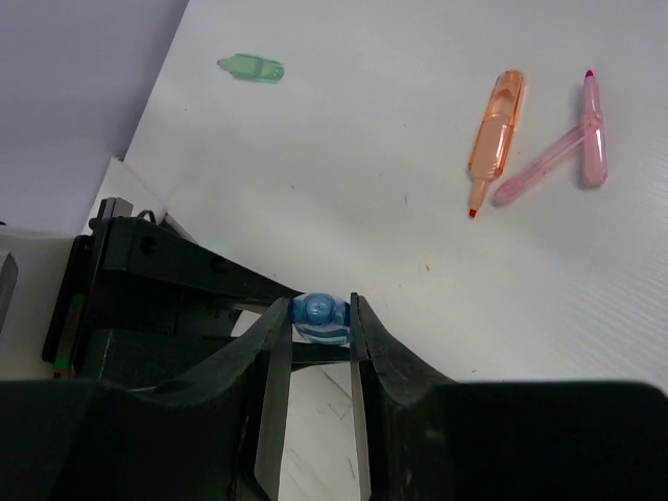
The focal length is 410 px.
Side to side, the width of the orange pen at (485, 164) is about 0.026 m.
In this photo, of the pink marker at (588, 133) and the orange pen at (485, 164), the one closer to the camera is the pink marker.
In real life, the orange pen at (485, 164) is about 0.118 m long.
The distance from the orange pen at (485, 164) to the pink marker at (588, 133) is 0.071 m.
